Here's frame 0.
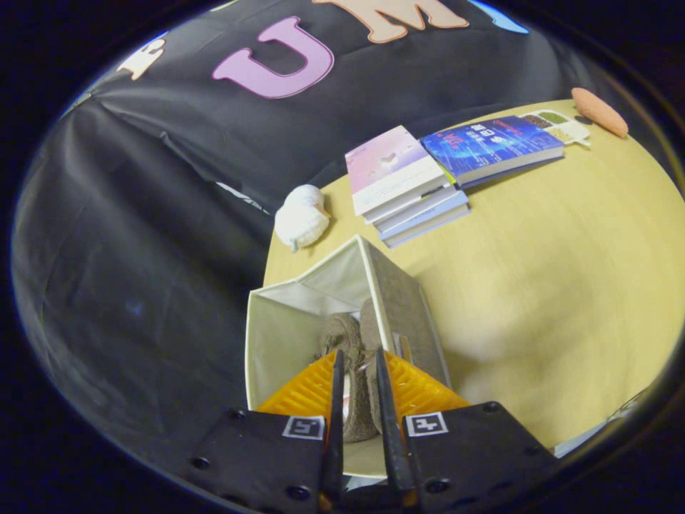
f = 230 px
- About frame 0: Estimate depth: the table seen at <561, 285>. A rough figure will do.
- around 8 inches
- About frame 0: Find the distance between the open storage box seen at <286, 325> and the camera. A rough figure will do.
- around 12 inches
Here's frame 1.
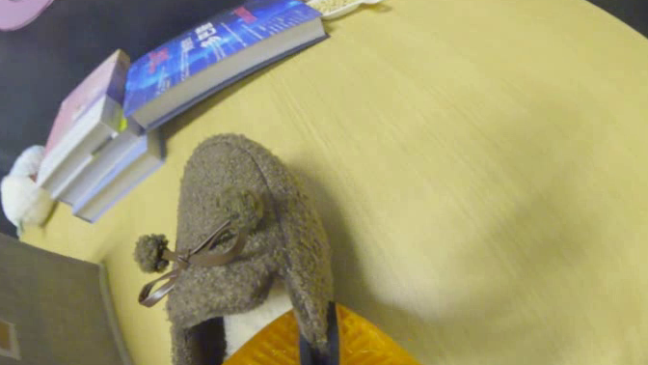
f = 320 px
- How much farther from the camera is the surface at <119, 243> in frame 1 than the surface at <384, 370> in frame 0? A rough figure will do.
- 8 inches
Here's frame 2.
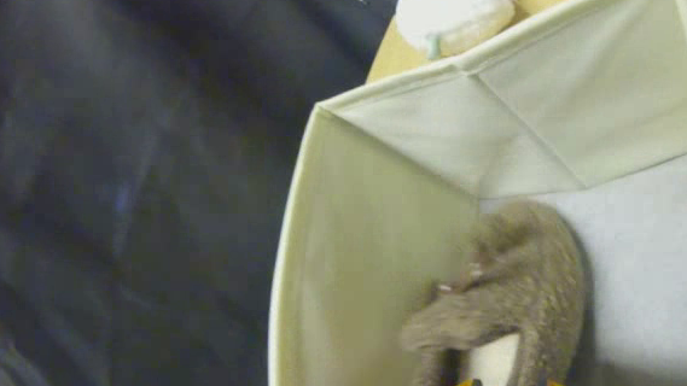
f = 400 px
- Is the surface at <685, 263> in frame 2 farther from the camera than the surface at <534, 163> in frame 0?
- no
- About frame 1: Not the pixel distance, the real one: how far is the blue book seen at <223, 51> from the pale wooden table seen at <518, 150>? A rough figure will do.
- around 13 inches
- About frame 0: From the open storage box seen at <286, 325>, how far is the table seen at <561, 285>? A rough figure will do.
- around 15 inches
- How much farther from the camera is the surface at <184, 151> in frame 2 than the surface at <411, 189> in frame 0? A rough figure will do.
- 8 inches
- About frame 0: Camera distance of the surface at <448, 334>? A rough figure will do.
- around 11 inches
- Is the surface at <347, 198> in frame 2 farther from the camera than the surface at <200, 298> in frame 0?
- no
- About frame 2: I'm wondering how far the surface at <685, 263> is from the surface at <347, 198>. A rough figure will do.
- around 7 inches
